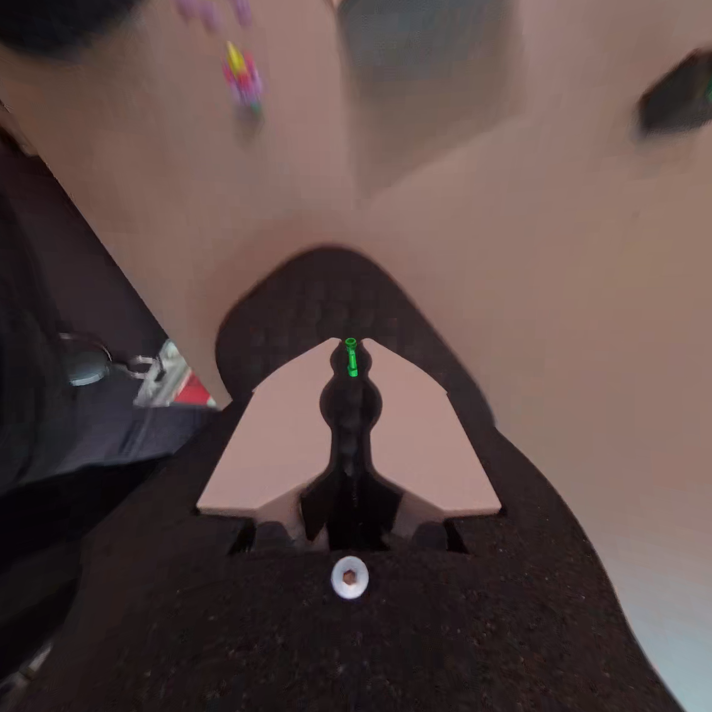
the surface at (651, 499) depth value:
0.21m
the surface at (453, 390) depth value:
0.19m
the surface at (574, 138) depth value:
0.20m
